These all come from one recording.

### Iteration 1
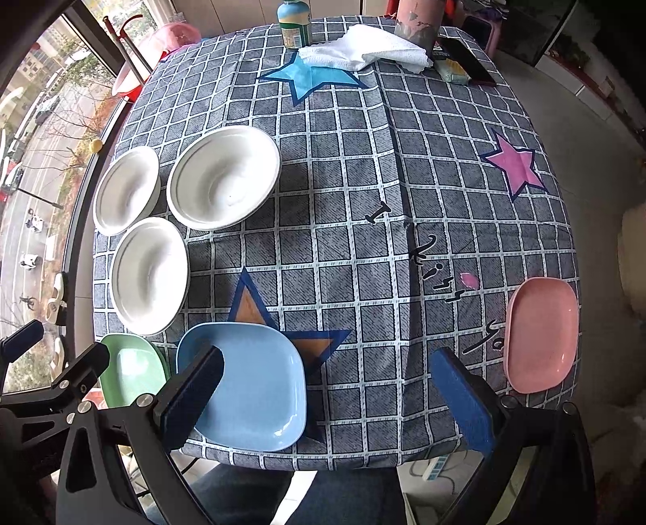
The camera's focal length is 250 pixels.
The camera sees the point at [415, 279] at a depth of 9.8 inches.

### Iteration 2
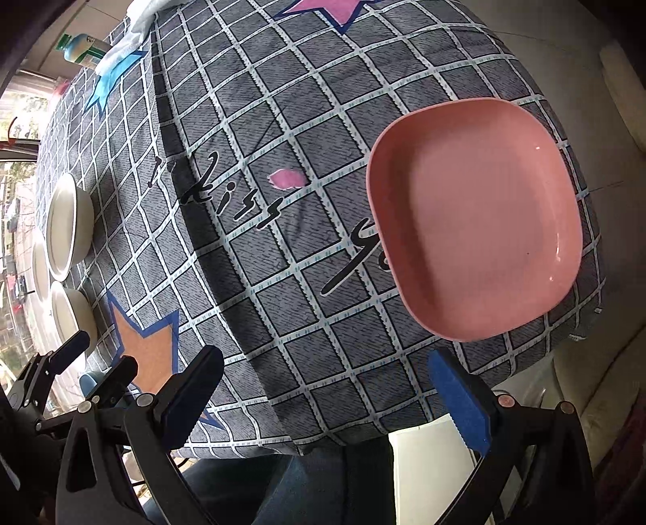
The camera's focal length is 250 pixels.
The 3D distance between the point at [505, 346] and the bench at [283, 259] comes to 6.4 inches.
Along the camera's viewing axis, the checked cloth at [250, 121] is 5.5 inches out.
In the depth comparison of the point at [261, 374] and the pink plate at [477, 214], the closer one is the pink plate at [477, 214].
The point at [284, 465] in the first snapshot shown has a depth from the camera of 8.9 inches.
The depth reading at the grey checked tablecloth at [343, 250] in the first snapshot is 10.1 inches.

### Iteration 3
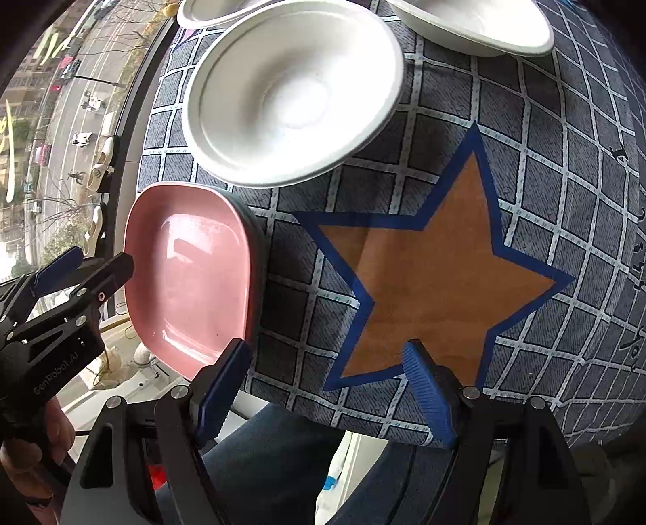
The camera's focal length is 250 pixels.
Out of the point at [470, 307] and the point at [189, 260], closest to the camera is the point at [470, 307].

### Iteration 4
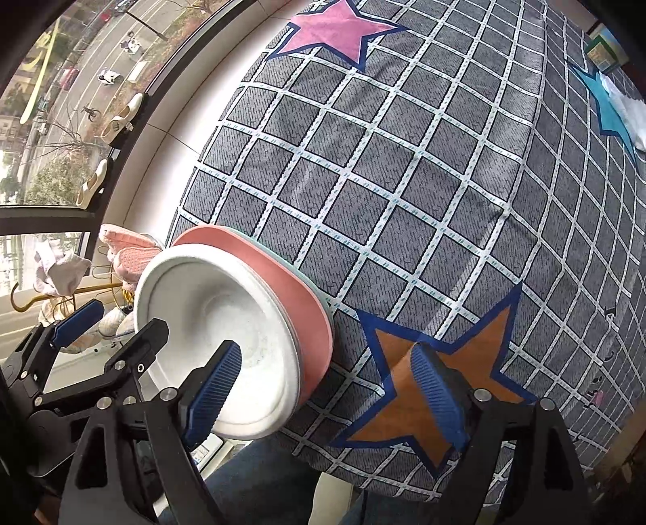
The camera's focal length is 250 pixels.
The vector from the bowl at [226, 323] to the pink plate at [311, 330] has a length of 3.2 inches.
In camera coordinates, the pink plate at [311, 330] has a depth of 5.8 inches.
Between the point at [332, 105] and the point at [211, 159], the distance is 4.4 inches.

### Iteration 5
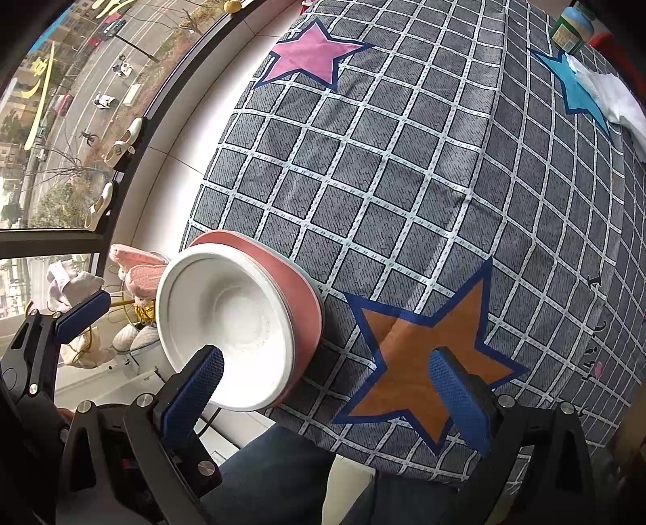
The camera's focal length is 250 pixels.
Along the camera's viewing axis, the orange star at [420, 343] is 8.0 inches out.
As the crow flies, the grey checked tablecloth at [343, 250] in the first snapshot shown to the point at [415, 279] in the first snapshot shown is 3.2 inches.
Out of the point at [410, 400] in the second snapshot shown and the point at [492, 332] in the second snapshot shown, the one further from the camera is the point at [410, 400] in the second snapshot shown.
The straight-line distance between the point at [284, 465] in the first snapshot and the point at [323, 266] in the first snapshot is 9.4 inches.
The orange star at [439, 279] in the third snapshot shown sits 5.1 inches from the camera.
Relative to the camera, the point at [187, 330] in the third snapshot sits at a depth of 7.4 inches.
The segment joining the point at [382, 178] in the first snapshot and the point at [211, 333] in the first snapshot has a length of 10.1 inches.
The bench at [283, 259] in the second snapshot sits 6.0 inches from the camera.
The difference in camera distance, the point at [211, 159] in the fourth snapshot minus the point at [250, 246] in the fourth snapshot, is 1.3 inches.
